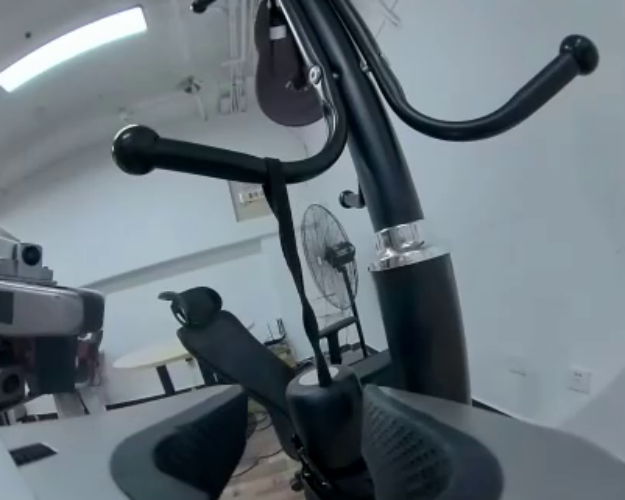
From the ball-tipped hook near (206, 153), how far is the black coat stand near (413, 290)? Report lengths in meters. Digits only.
0.13
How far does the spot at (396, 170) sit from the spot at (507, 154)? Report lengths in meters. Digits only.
1.01
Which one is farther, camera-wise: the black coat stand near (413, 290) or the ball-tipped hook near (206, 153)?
black coat stand
